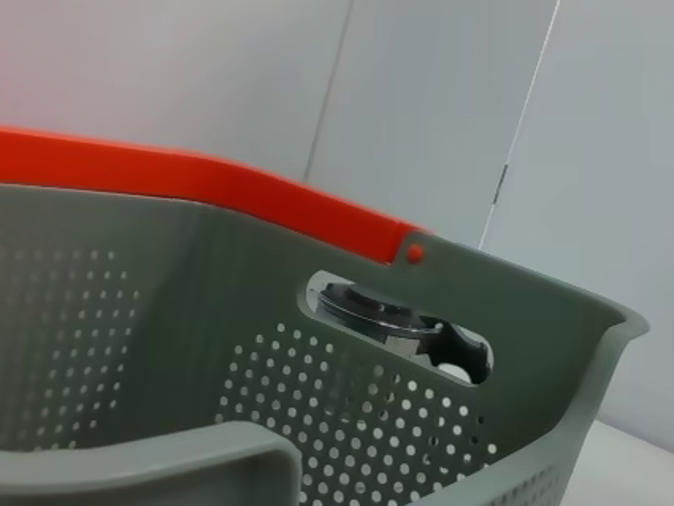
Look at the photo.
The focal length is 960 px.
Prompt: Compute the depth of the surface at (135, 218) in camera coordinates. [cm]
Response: From the viewpoint of this photo, the surface at (135, 218) is 48.4 centimetres away.

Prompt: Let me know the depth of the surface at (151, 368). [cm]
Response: The surface at (151, 368) sits 51.8 centimetres from the camera.

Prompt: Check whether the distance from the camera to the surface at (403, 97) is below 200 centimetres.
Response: yes

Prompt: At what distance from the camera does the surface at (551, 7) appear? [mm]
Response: The estimated depth of the surface at (551, 7) from the camera is 964 millimetres.

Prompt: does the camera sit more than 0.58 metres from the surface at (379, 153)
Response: yes

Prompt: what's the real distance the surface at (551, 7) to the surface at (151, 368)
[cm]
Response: The distance of the surface at (551, 7) from the surface at (151, 368) is about 62.3 centimetres.

